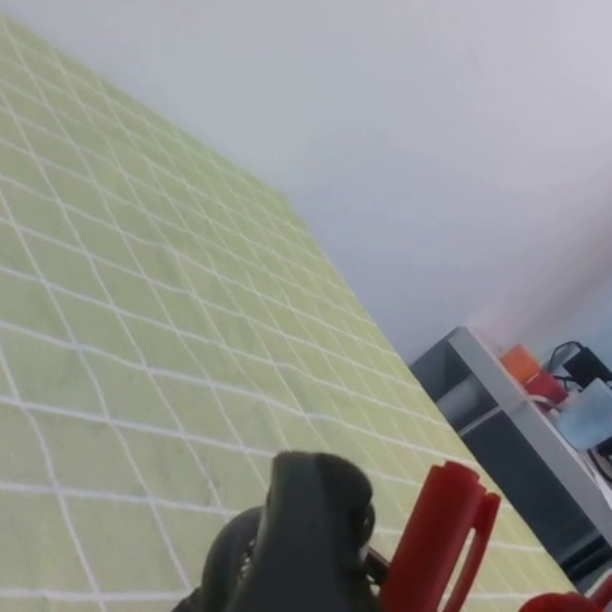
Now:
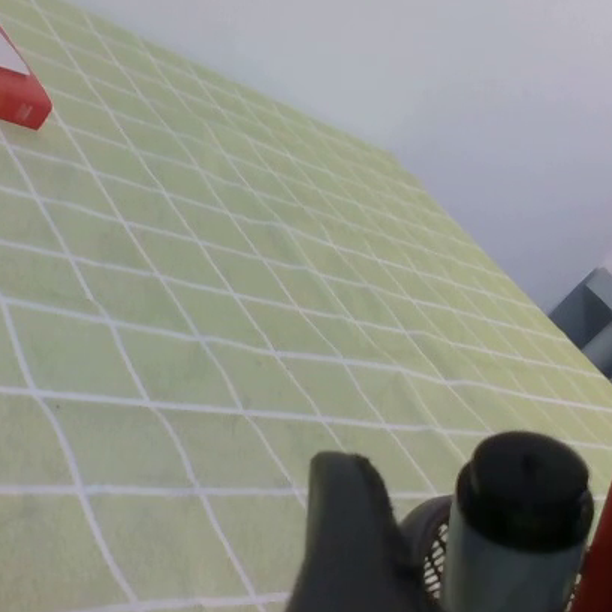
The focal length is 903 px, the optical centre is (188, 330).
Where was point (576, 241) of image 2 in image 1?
[443, 299]
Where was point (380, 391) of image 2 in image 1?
[242, 416]
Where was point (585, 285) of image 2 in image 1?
[447, 340]
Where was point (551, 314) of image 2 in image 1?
[412, 364]
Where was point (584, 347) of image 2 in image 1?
[439, 398]
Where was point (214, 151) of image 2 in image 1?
[114, 169]
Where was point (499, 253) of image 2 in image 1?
[372, 301]
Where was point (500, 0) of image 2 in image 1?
[397, 66]
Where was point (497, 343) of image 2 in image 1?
[357, 384]
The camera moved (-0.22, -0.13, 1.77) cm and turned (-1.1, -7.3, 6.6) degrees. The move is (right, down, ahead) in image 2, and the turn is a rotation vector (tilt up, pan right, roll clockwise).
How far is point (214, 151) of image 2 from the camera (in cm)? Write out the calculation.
Match in image 1: (114, 169)
Lens distortion: small
Without the rotation = (114, 169) rotated by (1.1, 7.3, -6.6) degrees = (210, 155)
Shift in x = 210 − 214 = -4 px, too small to triangulate
Estimated depth ≈ 57.2 cm
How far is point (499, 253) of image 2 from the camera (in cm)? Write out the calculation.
Match in image 1: (372, 301)
Lens distortion: small
Without the rotation = (372, 301) rotated by (1.1, 7.3, -6.6) degrees = (490, 254)
Shift in x = 490 − 499 = -9 px, too small to triangulate
Estimated depth ≈ 109.7 cm
